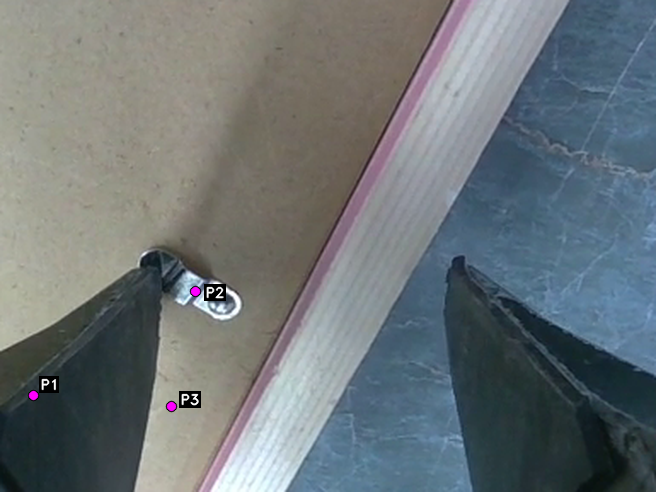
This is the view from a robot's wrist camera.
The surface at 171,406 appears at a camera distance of 17.0 centimetres.
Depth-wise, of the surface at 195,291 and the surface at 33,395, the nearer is the surface at 33,395.
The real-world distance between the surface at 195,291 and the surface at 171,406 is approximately 3.1 centimetres.
